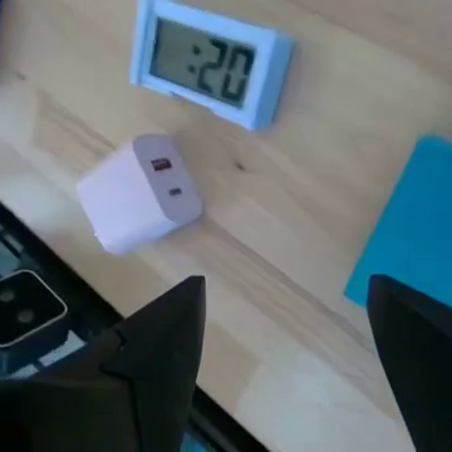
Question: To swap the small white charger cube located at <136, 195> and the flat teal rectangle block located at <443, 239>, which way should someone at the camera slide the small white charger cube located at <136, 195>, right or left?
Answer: right

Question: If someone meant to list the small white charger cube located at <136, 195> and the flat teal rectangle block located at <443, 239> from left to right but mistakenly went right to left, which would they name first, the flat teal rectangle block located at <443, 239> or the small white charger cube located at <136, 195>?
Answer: the flat teal rectangle block

